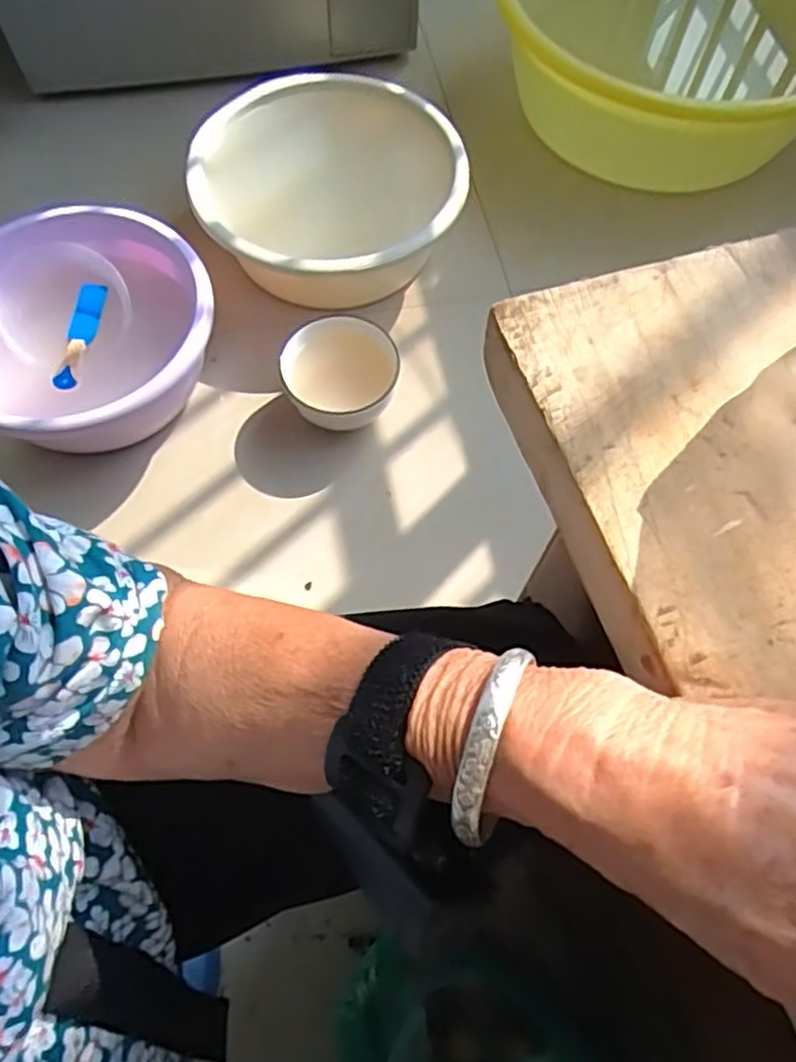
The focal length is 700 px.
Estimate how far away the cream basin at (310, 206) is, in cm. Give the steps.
Opposite edges: (185, 184), (469, 184)
Physical span ≈ 36.5 cm
Span in pixels = 469 - 185 = 284 px
Distance = focal length × physical span / span in pixels = 700 × 36.5 / 284 = 90.0 cm
